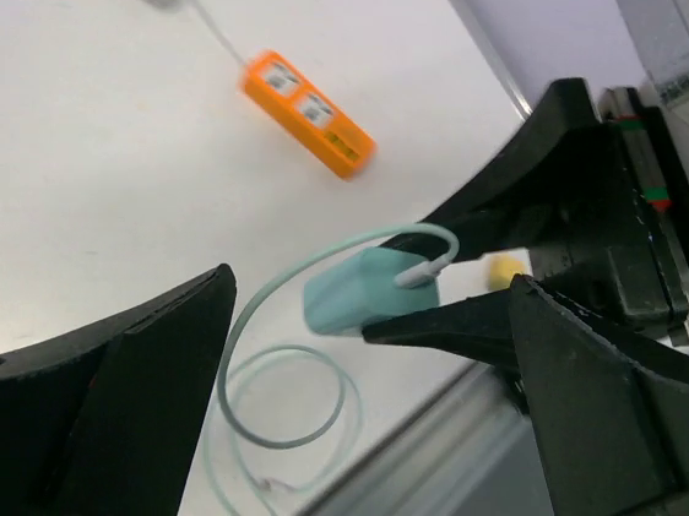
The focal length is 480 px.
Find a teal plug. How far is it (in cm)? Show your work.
Position in the image: (356, 294)
Edges: (354, 256), (378, 321)
Apparent size = √((378 - 354)² + (321 - 256)²) = 69 px
True size ≈ 2.8 cm
Distance = focal length × true size / apparent size = 480 × 2.8 / 69 = 19.5 cm
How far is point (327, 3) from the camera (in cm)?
63.2
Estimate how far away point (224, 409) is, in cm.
41.1
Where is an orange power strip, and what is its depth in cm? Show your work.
Position in the image: (274, 83)
Edges: (251, 64), (364, 164)
Apparent size = √((364 - 251)² + (164 - 64)²) = 151 px
True size ≈ 16.0 cm
Distance = focal length × true size / apparent size = 480 × 16.0 / 151 = 50.9 cm
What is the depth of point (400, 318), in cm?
19.1
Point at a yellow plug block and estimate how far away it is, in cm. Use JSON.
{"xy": [503, 267], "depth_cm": 59.3}
